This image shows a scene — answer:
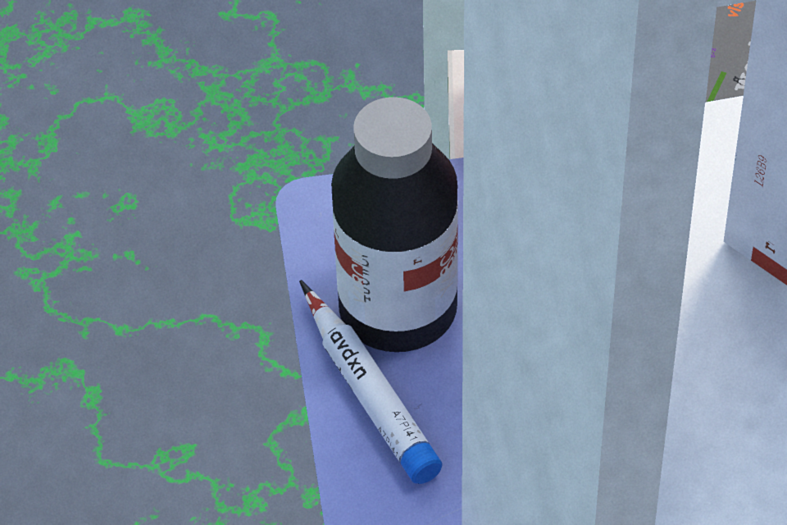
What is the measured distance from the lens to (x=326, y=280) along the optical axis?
3.545ft

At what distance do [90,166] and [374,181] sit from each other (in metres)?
1.052

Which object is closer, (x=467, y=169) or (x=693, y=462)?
(x=693, y=462)

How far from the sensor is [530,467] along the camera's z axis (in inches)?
30.43

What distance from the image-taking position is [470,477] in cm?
92.2

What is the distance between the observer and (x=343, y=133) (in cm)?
202.8

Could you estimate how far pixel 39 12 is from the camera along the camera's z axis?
2.113 meters

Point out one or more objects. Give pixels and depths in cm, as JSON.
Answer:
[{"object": "marker", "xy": [375, 393], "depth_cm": 102.9}]

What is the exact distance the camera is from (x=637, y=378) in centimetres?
62.7

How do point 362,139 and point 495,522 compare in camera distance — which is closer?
point 495,522

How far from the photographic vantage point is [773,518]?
0.709 m

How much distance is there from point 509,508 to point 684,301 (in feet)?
0.381

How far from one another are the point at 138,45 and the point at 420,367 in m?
1.081

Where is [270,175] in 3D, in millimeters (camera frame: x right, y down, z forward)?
(-96, -68, 2003)

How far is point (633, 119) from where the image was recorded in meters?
0.547

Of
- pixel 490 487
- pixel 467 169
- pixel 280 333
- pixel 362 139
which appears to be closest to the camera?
pixel 467 169

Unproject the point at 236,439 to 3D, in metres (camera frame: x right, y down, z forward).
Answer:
(-0.114, 0.128, 1.855)
